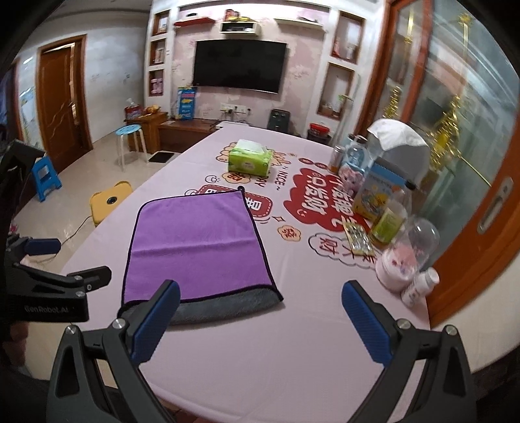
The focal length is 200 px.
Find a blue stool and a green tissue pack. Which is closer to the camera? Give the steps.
Blue stool: at (127, 129), depth ≈ 166.7 cm
Green tissue pack: at (250, 157), depth ≈ 60.6 cm
Comparison: 60.6 < 166.7
Answer: green tissue pack
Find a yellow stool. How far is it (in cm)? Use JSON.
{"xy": [103, 201], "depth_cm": 86.7}
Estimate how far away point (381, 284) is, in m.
0.40
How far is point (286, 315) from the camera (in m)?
0.33
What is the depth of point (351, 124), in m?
1.70
